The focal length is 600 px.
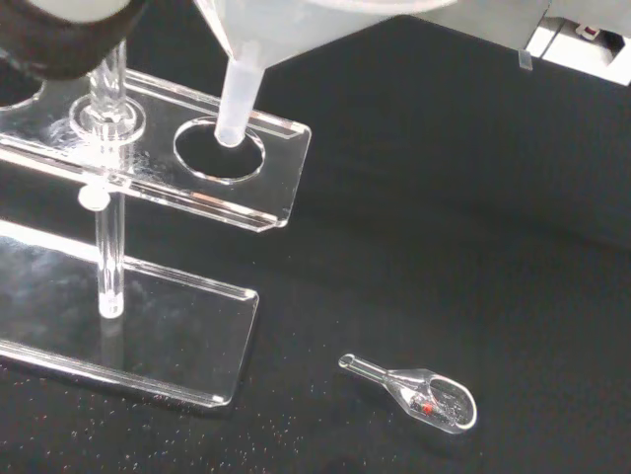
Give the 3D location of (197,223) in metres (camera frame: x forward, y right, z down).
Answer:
(0.510, -0.102, -0.012)

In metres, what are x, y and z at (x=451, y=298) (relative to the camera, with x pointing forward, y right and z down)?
(0.528, 0.116, 0.053)

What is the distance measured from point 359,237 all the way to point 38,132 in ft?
1.033

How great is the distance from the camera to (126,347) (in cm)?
42.6

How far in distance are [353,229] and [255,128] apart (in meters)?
0.245

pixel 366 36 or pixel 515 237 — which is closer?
pixel 515 237

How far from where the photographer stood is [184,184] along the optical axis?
11.30 inches

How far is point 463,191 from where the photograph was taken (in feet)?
2.046

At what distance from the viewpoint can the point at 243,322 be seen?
0.461m

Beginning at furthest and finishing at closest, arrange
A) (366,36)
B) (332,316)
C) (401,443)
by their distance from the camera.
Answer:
(366,36) → (332,316) → (401,443)

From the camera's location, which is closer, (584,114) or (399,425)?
(399,425)

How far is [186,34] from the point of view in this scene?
2.199 ft

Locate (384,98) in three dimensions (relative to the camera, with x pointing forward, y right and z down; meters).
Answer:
(0.691, 0.075, -0.160)

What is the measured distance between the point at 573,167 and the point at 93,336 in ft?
1.796

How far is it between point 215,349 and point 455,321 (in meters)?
0.205

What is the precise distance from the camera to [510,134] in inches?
27.84

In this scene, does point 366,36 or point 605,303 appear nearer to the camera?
point 605,303

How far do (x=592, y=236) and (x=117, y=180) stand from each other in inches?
20.20

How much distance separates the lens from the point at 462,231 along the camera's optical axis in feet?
1.921

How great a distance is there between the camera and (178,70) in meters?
0.630

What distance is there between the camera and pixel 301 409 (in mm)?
430

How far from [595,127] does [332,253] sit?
43.5cm

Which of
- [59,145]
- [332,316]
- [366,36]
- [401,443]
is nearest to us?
[59,145]
